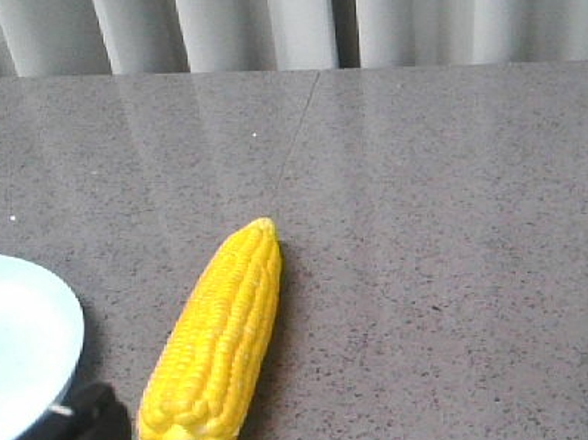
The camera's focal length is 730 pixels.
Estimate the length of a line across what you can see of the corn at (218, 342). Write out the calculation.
True size ≈ 4.6 cm
Opposite edges: (175, 326), (262, 359)
Size in pixels = √((262 − 175)² + (359 − 326)²) = 93 px
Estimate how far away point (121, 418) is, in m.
0.112
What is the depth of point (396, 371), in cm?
38.5
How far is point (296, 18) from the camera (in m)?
0.715
